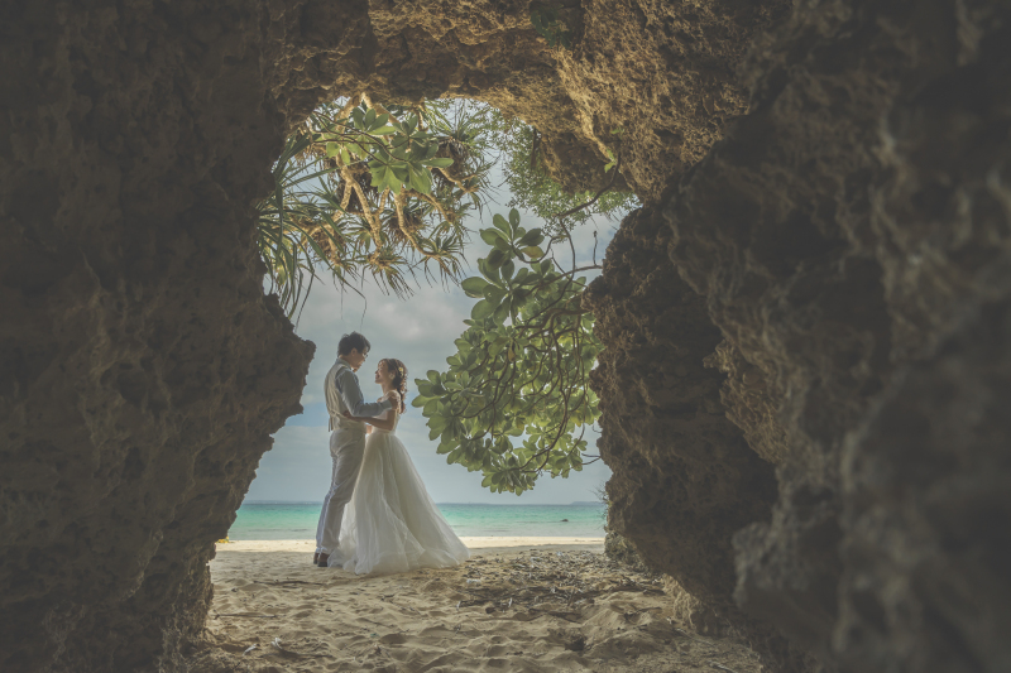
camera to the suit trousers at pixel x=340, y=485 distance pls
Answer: The depth is 485.1 centimetres.
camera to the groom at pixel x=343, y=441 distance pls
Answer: The depth is 495.2 centimetres.
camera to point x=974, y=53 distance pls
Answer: The depth is 136.1 centimetres.
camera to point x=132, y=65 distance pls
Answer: The depth is 200.4 centimetres.
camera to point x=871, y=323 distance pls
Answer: The depth is 154.8 centimetres.
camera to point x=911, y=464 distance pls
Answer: The depth is 128.3 centimetres.
